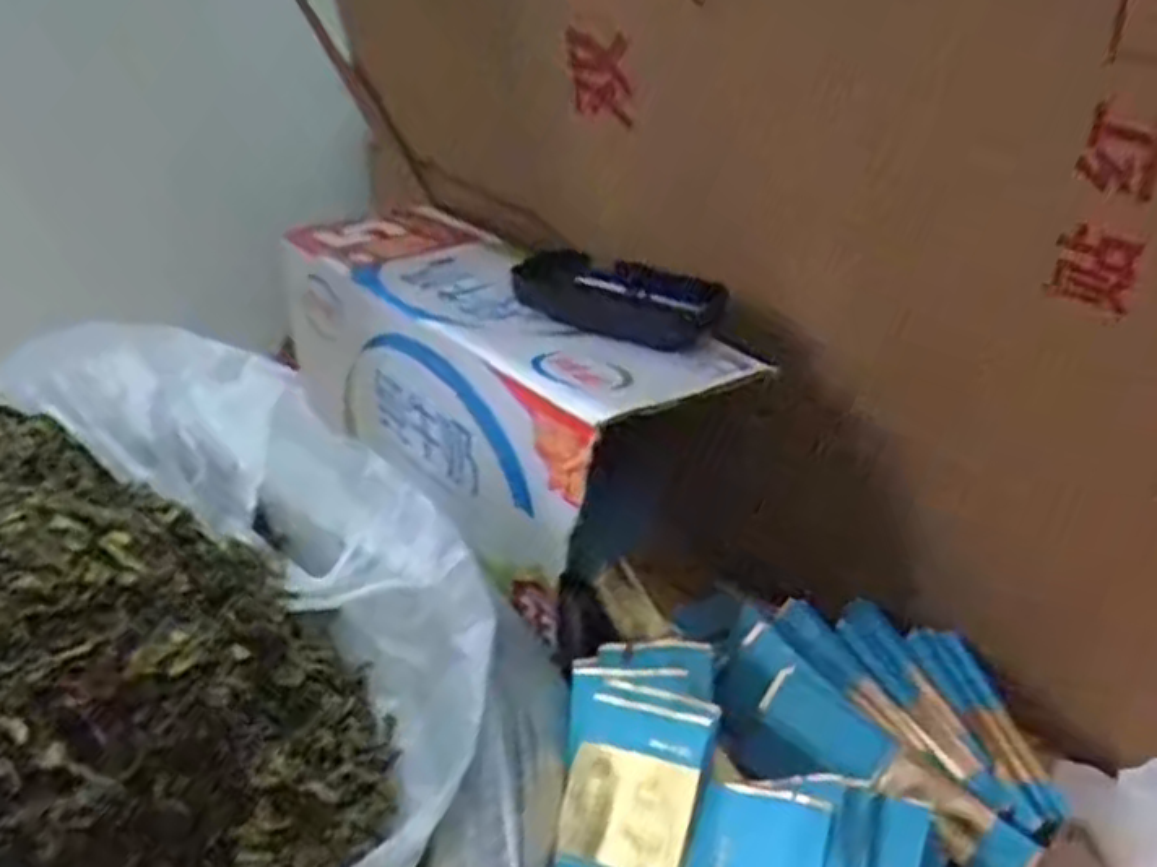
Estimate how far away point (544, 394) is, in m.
0.543
